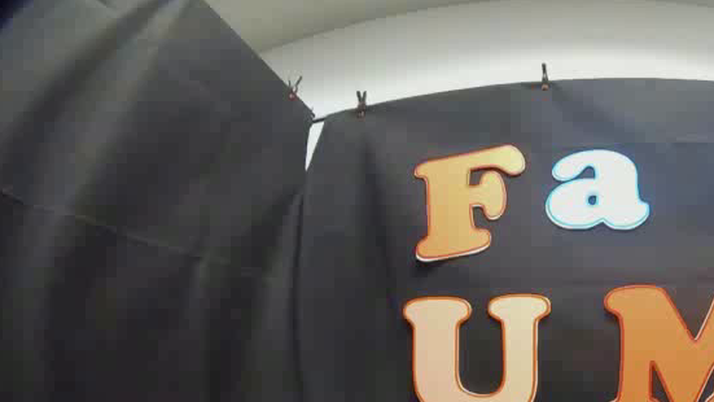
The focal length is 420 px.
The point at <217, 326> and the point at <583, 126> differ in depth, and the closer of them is the point at <217, 326>.
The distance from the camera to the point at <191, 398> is 62.2 cm.
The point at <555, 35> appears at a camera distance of 193.5 cm.
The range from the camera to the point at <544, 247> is 81.3 cm.
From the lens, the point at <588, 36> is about 182.5 cm away.
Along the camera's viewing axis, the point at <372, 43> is 267.0 cm out.
